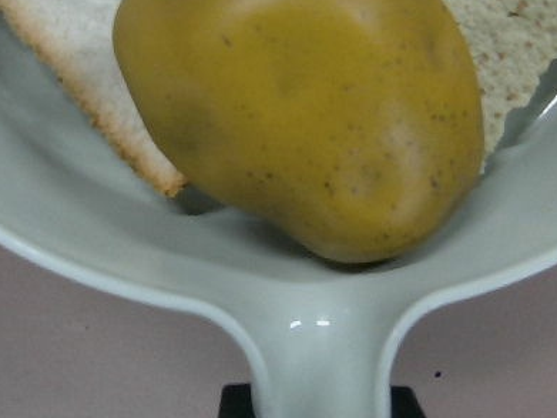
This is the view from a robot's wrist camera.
Estimate how far from the lens the surface at [517, 217] is.
Options: 35.1 cm | 16.3 cm
16.3 cm
Given 7.6 cm, is the surface at [457, 246] nearer the camera than that?
Options: No | Yes
No
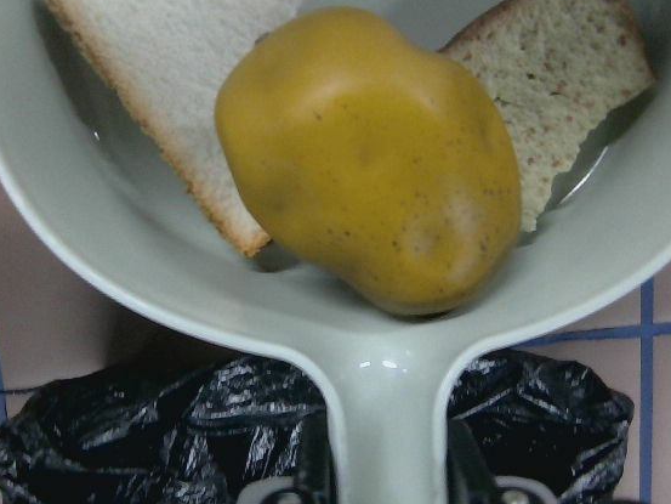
Estimate how far from the lens the surface at [466, 328] is.
Options: 25.7 cm | 5.4 cm | 9.0 cm | 15.2 cm
15.2 cm
Given 29 cm, is the surface at [242, 247] nearer the camera than that?
Options: No | Yes
Yes
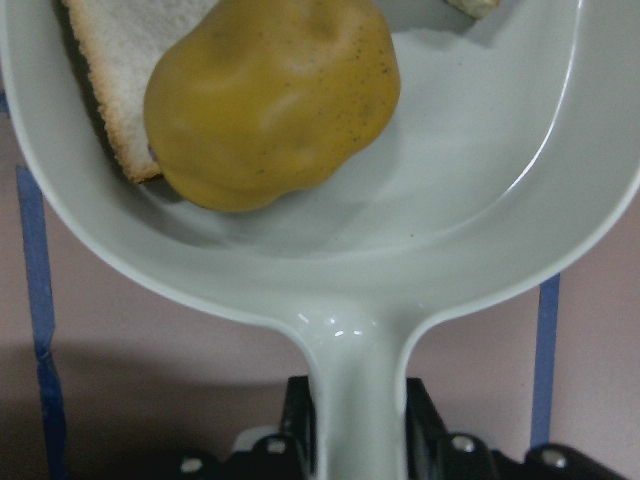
Estimate how far from the lens the surface at [464, 222] is.
Options: 10.9 cm | 34.1 cm | 6.2 cm | 19.3 cm
19.3 cm
Given 8.9 cm, is the surface at [15, 61] nearer the camera than that?
Options: Yes | No
No
